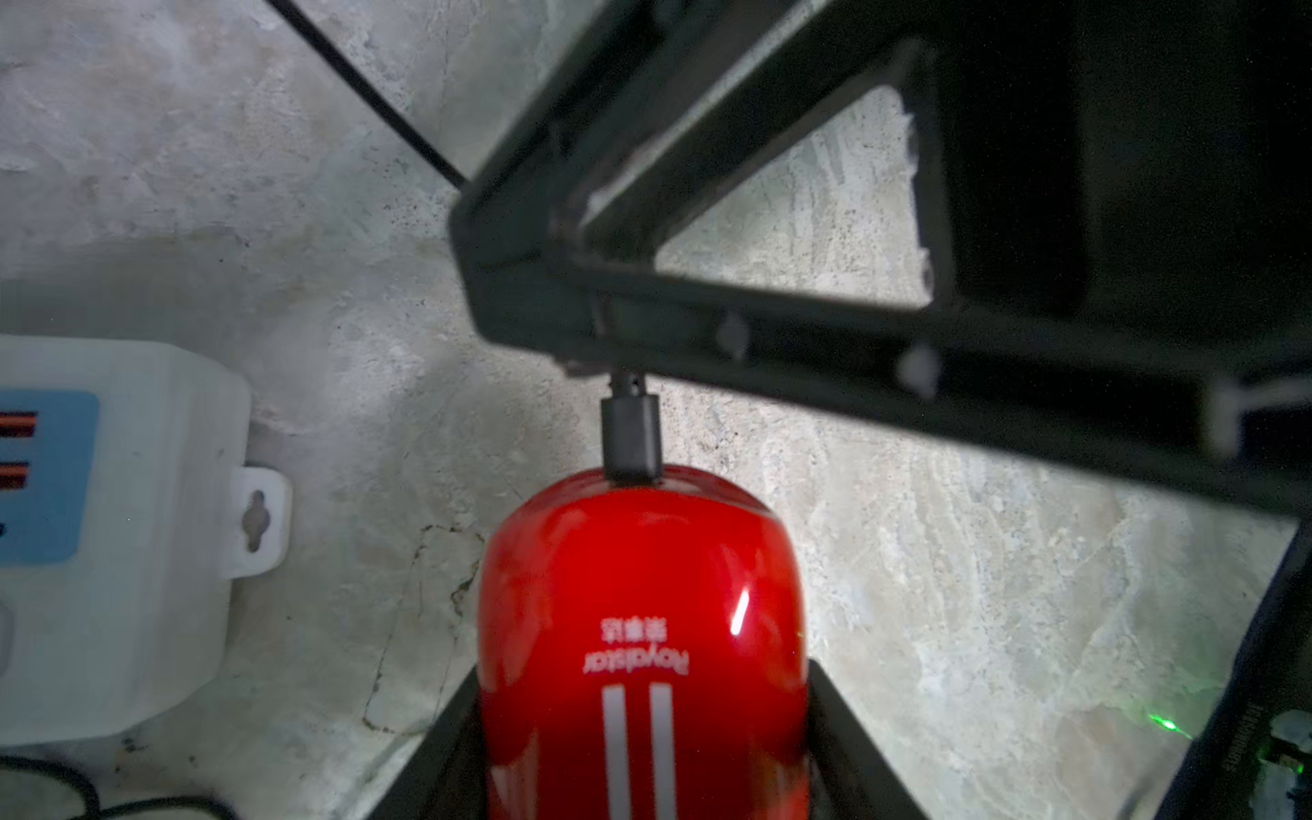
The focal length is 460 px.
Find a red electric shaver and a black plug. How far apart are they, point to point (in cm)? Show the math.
Red electric shaver: at (639, 624), depth ≈ 6.6 cm
Black plug: at (629, 436), depth ≈ 7.9 cm
Difference across the image ≈ 2.5 cm
Depth difference = 7.9 − 6.6 = 1.3 cm
Total distance = √(difference across the image² + depth difference²) = √(2.5² + 1.3²) = 2.8 cm
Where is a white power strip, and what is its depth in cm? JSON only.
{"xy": [120, 531], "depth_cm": 9.9}
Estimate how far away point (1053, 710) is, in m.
0.179
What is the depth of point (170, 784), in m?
0.116
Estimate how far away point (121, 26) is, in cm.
14.2
